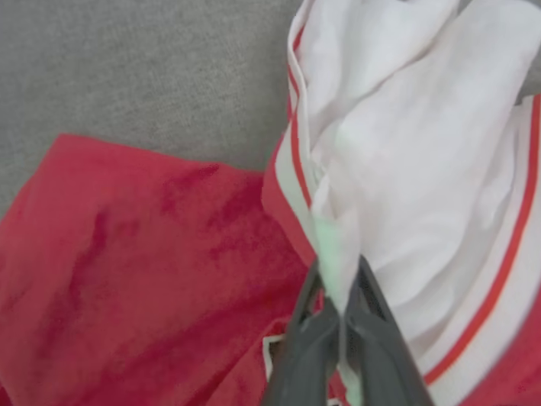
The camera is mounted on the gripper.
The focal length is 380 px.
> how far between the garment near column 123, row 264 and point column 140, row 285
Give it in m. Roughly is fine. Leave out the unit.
0.01
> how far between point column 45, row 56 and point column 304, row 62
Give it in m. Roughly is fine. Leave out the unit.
0.13
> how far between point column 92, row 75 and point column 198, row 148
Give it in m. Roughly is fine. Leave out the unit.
0.06
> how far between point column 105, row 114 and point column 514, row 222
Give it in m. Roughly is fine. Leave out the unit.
0.18
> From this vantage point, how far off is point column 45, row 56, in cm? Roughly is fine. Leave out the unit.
19
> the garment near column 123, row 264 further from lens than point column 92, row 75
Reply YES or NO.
NO
